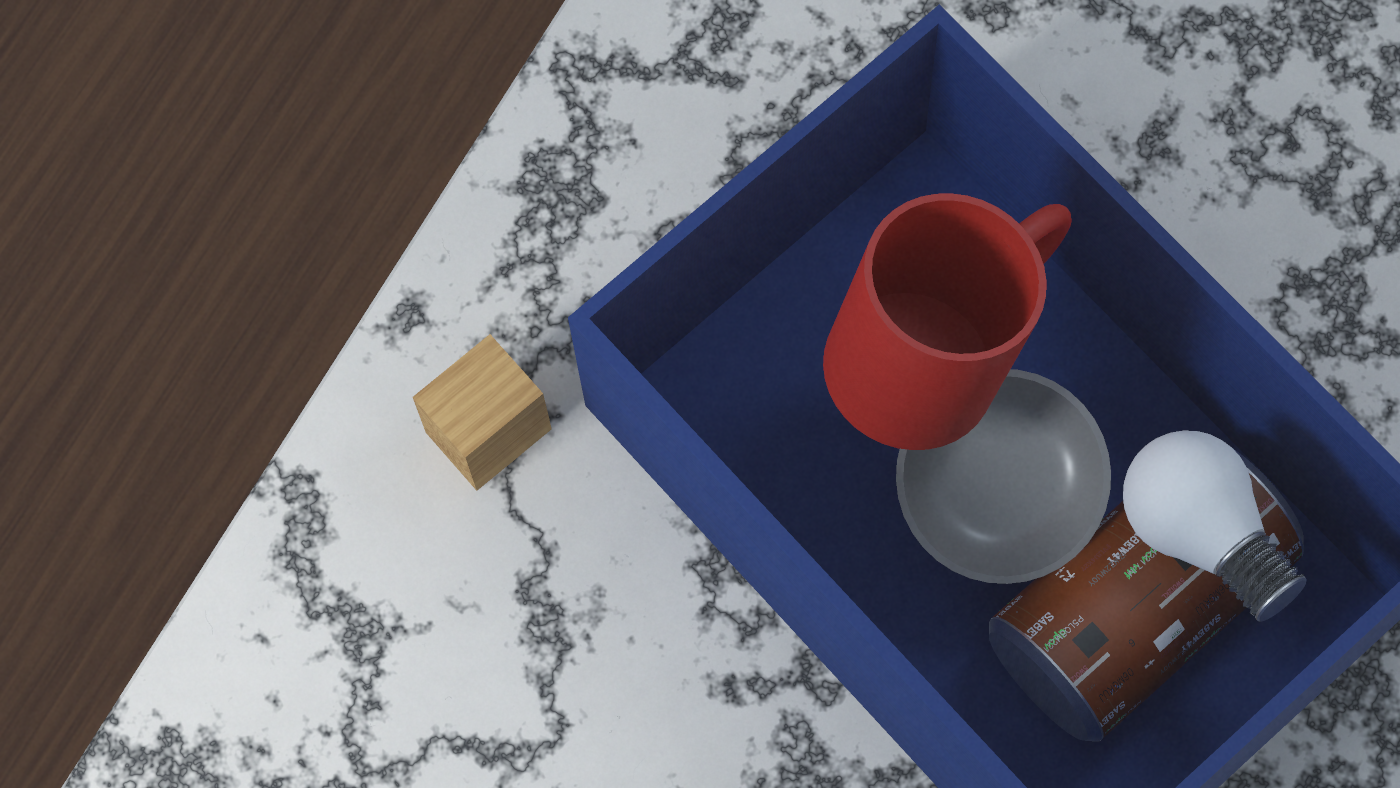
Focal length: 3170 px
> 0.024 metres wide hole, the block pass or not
Nope.
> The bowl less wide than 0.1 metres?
Yep.
